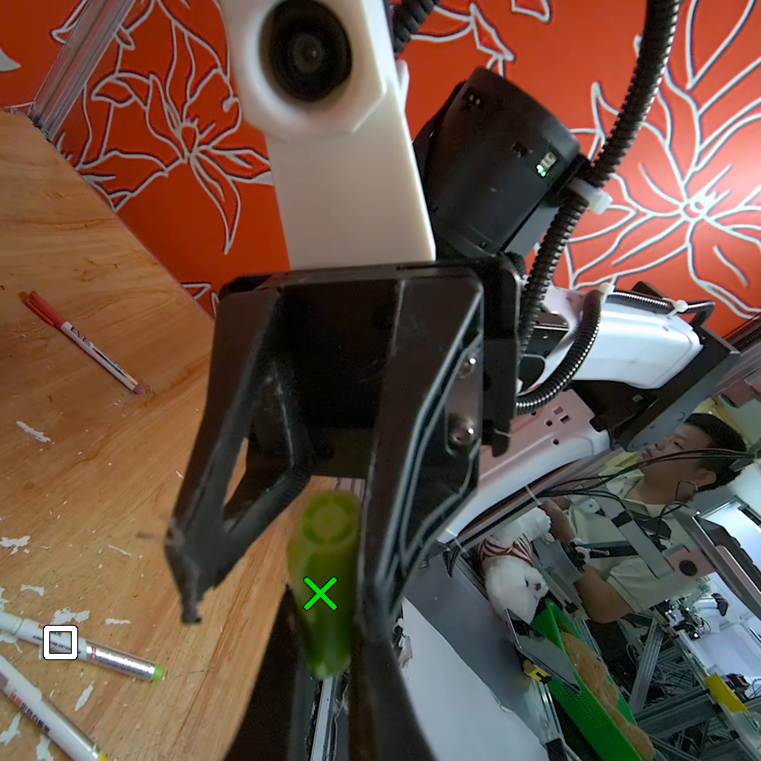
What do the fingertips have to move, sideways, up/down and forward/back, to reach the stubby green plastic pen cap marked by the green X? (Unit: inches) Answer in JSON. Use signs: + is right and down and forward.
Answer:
{"right_in": 0.0, "down_in": -0.7, "forward_in": -0.4}
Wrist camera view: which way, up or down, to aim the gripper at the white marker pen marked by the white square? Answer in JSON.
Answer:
{"answer": "down"}
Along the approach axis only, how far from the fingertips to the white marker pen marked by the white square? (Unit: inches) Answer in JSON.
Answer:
{"answer_in": 4.3}
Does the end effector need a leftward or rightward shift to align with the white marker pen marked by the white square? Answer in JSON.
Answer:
{"answer": "left"}
